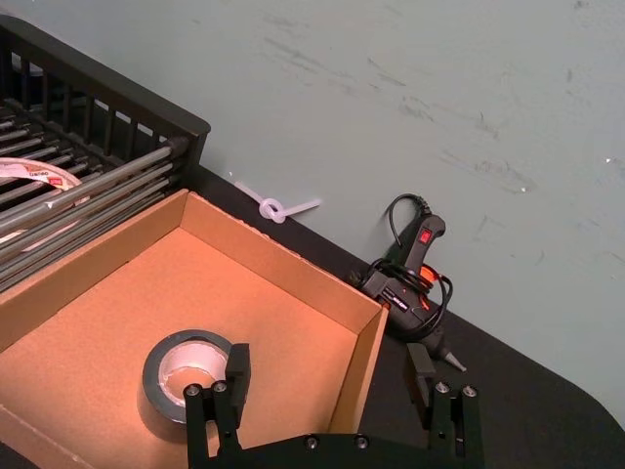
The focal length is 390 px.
Operator: the depth at the point at (200, 110)?
(A) 9in
(B) 49in
(C) 16in
(D) 28in
Robot: C
Operator: Estimate depth: the point at (375, 177).
(A) 15in
(B) 9in
Robot: A
Operator: Need depth of the point at (28, 365) from the camera.
(A) 4in
(B) 6in
(C) 12in
(D) 8in
Robot: D
Operator: Need the farther of the point at (179, 378) and the point at (561, 214) from the camera.
(A) the point at (179, 378)
(B) the point at (561, 214)
Robot: B
